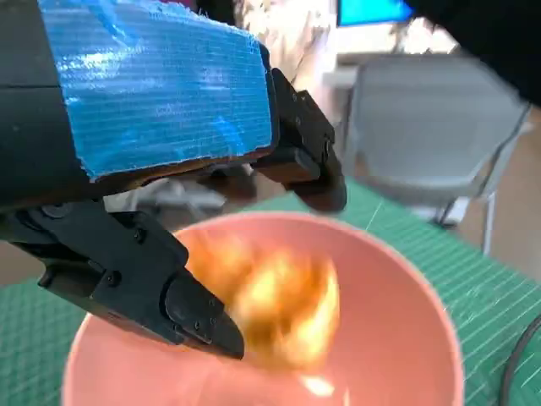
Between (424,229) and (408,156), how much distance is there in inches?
24.66

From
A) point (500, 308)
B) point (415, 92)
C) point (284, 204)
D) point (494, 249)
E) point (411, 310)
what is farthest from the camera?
point (494, 249)

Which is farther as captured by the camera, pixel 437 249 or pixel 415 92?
pixel 415 92

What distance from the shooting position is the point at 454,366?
0.157m

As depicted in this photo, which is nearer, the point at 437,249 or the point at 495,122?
the point at 437,249

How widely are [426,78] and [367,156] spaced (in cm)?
25.4

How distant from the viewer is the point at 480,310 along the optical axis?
28.9 cm

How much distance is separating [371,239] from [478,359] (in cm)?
12.5

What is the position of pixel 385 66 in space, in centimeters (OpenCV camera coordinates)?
(29.2, -34.8, 82.6)

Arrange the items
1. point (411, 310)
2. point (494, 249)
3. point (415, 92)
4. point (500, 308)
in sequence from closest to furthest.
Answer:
point (411, 310)
point (500, 308)
point (415, 92)
point (494, 249)

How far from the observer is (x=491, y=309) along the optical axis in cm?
29.0

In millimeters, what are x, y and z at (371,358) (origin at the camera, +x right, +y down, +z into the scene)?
(70, 104, 225)

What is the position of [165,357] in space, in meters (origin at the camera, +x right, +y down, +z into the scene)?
(-0.069, 0.101, 0.219)

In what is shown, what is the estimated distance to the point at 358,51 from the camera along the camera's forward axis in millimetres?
1141

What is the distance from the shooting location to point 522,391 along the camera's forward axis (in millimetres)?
228

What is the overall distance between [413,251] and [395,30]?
3.474 ft

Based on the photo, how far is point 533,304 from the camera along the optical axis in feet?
0.959

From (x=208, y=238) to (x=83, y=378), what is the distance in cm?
12.7

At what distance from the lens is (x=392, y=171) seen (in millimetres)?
994

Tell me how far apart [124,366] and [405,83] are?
884 millimetres

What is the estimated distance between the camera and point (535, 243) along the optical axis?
58.09 inches

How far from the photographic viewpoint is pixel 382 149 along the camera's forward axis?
95.9 cm
